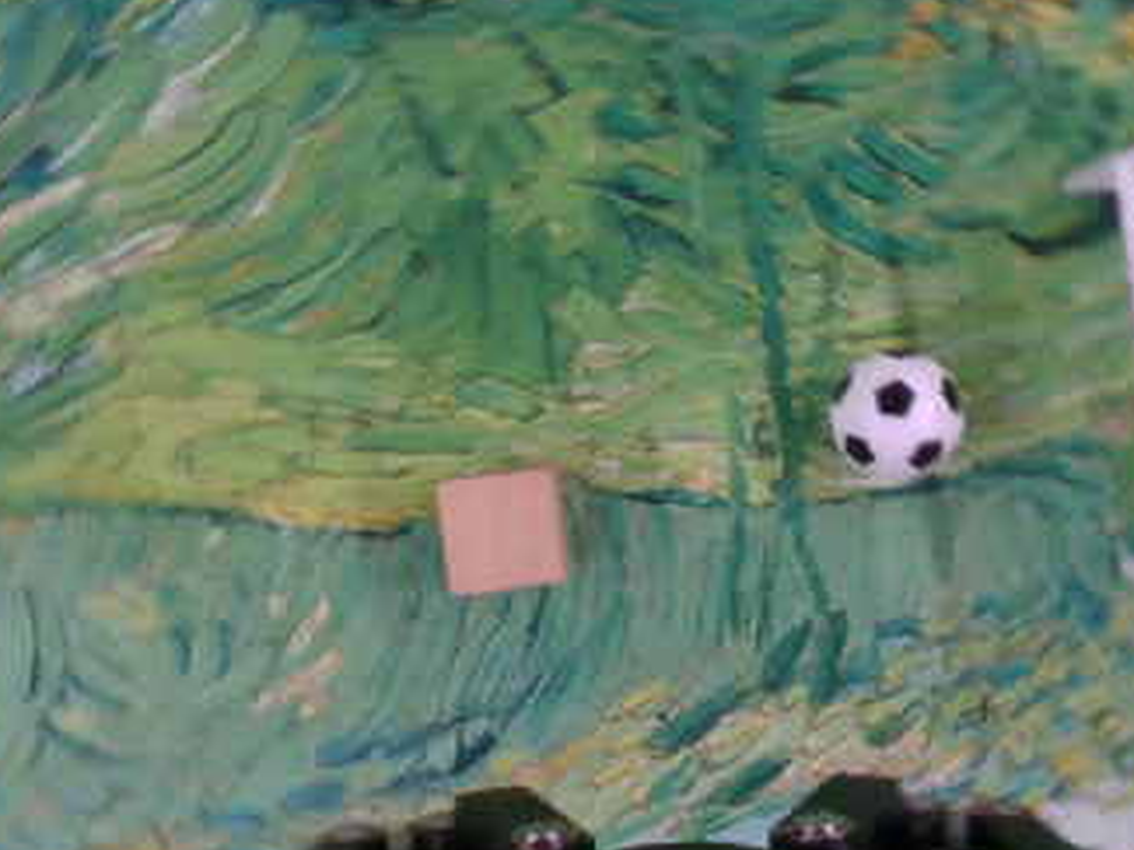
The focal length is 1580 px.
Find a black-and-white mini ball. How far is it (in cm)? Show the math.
Pixel: (901, 418)
Endpoints: (837, 445), (953, 387)
Size in pixels = √((953 - 837)² + (445 - 387)²) = 130 px
Real size ≈ 3.4 cm
Distance = focal length × real size / size in pixels = 1580 × 3.4 / 130 = 41.3 cm
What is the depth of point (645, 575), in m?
0.45
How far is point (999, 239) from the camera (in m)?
0.45
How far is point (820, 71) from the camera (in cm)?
44.5
